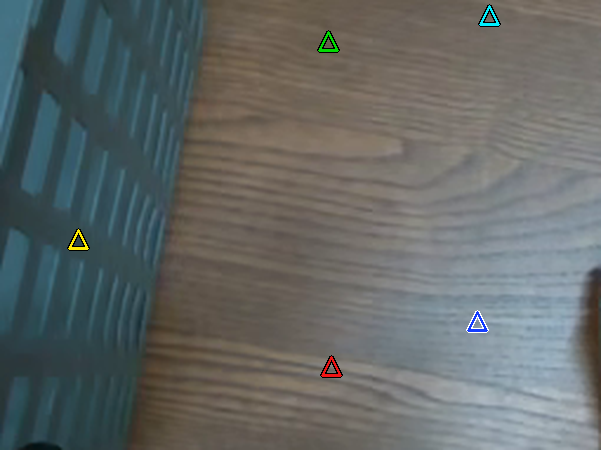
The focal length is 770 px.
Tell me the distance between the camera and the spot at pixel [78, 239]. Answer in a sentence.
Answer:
Looking through the camera, the spot at pixel [78, 239] is about 250 millimeters away.
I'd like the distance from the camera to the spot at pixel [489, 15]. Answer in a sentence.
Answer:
In camera coordinates, the spot at pixel [489, 15] has a depth of 429 millimeters.
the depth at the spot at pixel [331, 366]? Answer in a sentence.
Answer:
The distance between the lens and the spot at pixel [331, 366] is 400 millimeters.
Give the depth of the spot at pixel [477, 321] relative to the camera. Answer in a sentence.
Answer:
The photo places the spot at pixel [477, 321] at a depth of 397 millimeters.
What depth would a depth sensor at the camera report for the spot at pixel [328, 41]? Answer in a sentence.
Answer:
In camera coordinates, the spot at pixel [328, 41] has a depth of 435 millimeters.
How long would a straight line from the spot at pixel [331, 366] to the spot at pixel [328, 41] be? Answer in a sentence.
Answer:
Going straight from the spot at pixel [331, 366] to the spot at pixel [328, 41] covers 180 millimeters.
